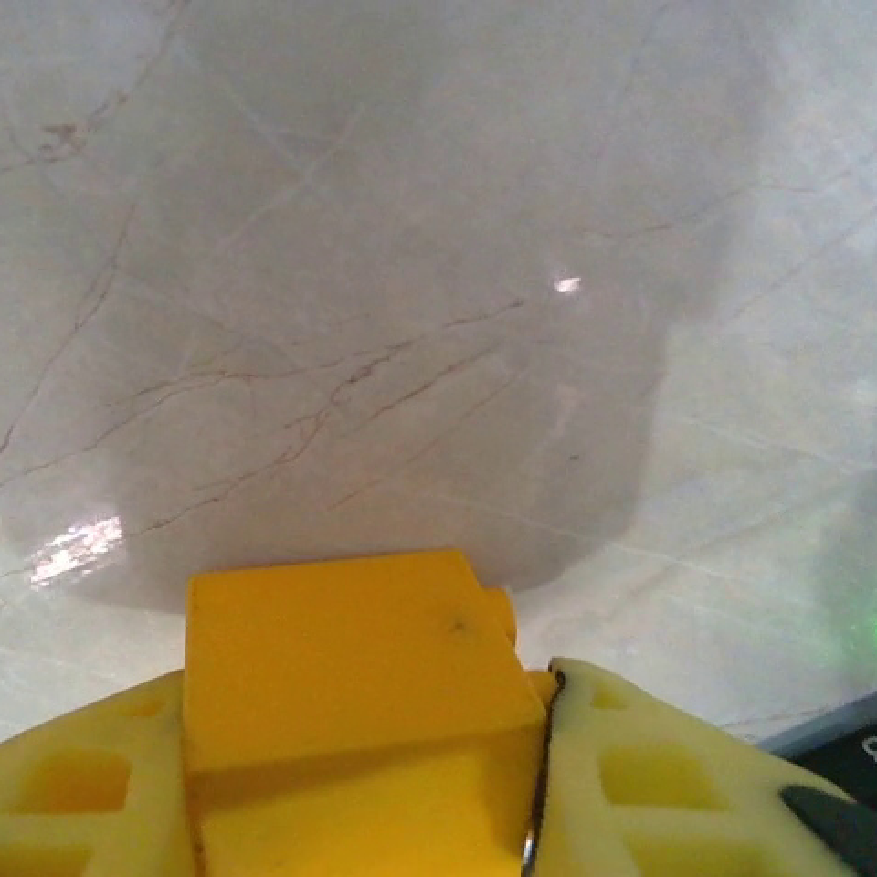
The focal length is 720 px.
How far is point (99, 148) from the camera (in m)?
0.075
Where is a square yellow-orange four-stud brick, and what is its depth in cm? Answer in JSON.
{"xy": [366, 713], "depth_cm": 7.6}
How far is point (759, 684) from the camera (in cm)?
12.0
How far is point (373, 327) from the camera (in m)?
0.086
